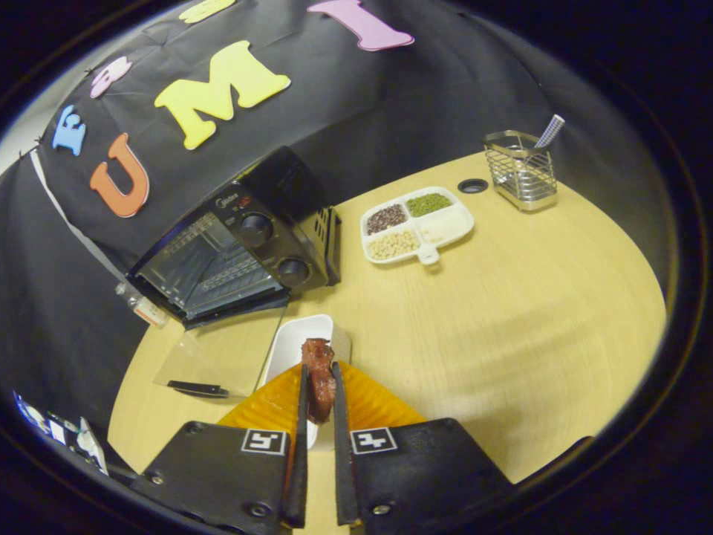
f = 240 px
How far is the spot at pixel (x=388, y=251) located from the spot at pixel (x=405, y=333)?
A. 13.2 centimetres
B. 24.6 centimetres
A. 13.2 centimetres
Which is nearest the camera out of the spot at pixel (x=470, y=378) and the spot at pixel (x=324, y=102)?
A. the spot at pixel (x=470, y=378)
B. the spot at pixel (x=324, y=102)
A. the spot at pixel (x=470, y=378)
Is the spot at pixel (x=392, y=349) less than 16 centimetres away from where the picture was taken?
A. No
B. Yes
A. No
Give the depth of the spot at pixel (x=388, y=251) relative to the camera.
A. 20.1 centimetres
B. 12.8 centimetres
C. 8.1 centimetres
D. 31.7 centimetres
D. 31.7 centimetres
